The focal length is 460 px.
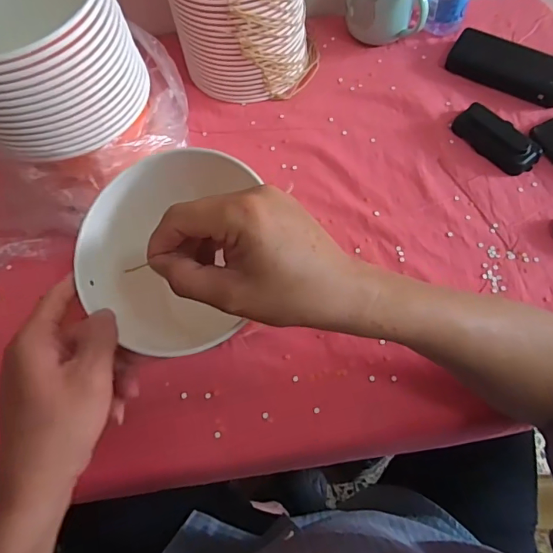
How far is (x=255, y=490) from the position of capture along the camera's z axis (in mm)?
919

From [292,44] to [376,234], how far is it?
0.892 feet

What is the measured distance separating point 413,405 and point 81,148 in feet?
1.284

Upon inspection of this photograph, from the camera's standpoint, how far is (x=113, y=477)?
420 millimetres

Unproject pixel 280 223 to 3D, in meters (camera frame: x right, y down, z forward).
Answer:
(0.003, -0.032, 0.268)

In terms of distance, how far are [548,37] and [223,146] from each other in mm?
493

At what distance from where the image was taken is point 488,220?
0.504 m

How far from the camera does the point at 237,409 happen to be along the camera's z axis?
0.449 metres

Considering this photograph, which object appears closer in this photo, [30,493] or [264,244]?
[264,244]

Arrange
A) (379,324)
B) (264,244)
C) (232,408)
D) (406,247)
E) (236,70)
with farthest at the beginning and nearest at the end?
(236,70)
(406,247)
(232,408)
(379,324)
(264,244)

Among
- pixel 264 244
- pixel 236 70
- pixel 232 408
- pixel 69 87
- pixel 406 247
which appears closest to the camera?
pixel 264 244

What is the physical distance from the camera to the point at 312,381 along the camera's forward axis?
45.2 cm

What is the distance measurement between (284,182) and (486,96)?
299mm

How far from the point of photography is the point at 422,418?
1.422 feet

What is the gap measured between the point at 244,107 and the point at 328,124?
0.118 m

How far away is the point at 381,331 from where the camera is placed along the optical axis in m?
0.293

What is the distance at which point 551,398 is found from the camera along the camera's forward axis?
33.0 centimetres

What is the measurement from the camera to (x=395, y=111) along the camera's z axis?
57.2 centimetres

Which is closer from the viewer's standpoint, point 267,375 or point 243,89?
point 267,375

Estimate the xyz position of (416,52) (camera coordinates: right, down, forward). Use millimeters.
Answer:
(203, -321, 616)

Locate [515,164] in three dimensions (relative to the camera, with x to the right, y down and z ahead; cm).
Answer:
(29.1, -13.7, 52.2)

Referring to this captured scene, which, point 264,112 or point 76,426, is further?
point 264,112

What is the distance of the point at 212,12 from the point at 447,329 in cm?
42.3
